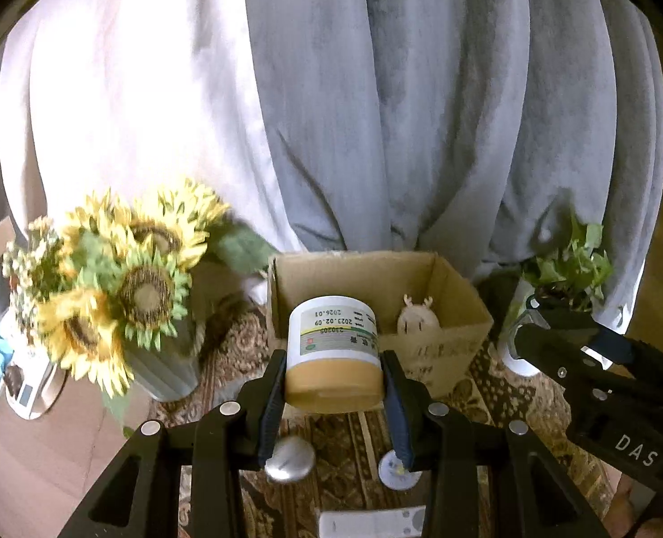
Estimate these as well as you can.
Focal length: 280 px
- How much more distant from the viewpoint is pixel 288,213 than pixel 215,482?
- approximately 0.386 m
- How far is pixel 161,436 from me, looking through this camera?
- approximately 0.055 m
- Say how far pixel 288,213 is from pixel 350,96.
- approximately 0.223 m
